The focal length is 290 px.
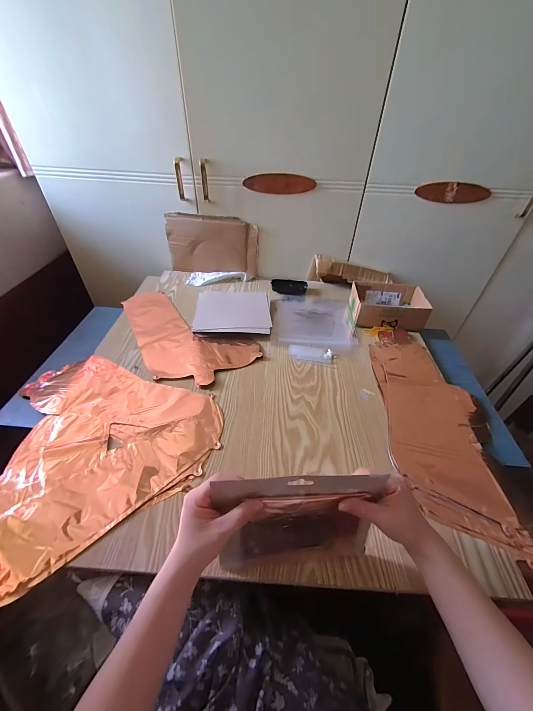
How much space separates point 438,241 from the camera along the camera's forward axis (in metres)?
0.89

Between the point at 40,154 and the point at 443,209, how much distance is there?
1176 millimetres

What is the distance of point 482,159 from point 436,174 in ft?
0.33

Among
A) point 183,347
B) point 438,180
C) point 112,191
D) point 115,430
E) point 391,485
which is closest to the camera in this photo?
point 391,485

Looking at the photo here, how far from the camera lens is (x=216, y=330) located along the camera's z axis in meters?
0.75

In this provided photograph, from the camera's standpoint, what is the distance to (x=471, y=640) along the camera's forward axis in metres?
0.30

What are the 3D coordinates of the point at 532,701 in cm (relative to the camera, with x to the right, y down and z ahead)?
(24.6, 32.0, 26.7)

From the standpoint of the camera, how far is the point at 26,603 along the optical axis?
0.70 m

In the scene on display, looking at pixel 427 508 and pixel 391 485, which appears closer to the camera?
pixel 391 485

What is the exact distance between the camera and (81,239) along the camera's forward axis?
3.377 ft

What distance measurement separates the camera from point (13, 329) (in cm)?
101.4

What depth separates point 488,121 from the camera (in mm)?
684

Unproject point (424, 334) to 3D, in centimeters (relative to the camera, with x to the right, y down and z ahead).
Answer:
(43.0, -5.8, 78.5)

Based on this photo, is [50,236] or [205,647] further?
[50,236]

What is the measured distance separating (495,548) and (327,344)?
1.571 ft

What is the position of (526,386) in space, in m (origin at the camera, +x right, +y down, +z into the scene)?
(1.418, 0.166, 1.569)

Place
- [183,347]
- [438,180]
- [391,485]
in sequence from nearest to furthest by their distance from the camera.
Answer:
1. [391,485]
2. [183,347]
3. [438,180]

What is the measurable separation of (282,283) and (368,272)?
273mm

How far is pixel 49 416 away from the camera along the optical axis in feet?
1.78

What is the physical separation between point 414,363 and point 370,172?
524mm

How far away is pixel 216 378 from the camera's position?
0.63 meters

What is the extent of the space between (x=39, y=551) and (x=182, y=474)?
7.89 inches

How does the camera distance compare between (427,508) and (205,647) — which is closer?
(205,647)
